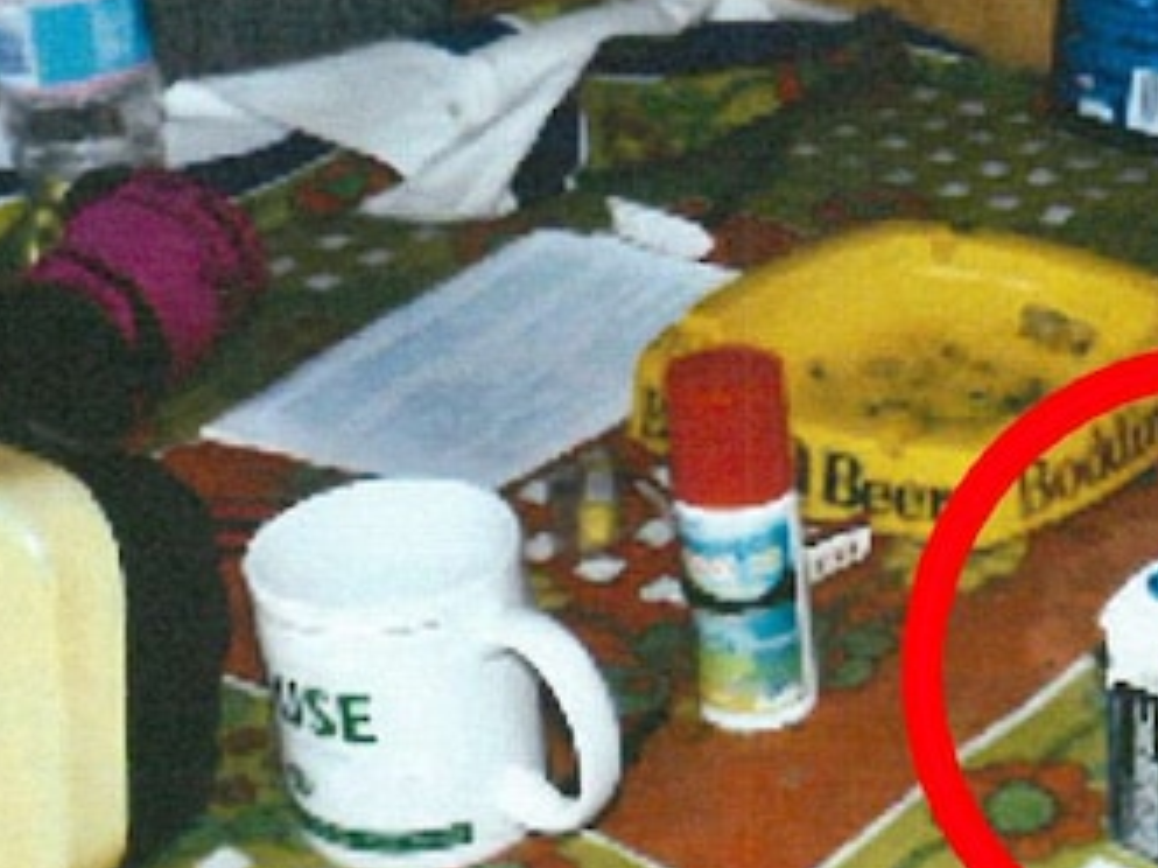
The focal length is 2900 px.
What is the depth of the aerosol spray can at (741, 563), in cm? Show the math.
Edges: (717, 346), (770, 733)
Physical size ~ 12.8 cm
Size in the image = sqrt((770 - 717)**2 + (733 - 346)**2) = 391 px
Depth = focal length * physical size / size in the image = 2900 * 12.8 / 391 = 94.9 cm
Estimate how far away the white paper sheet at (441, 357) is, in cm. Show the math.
Edges: (203, 436), (728, 278)
Physical size ~ 23.7 cm
Size in the image = sqrt((728 - 203)**2 + (436 - 278)**2) = 548 px
Depth = focal length * physical size / size in the image = 2900 * 23.7 / 548 = 125.4 cm
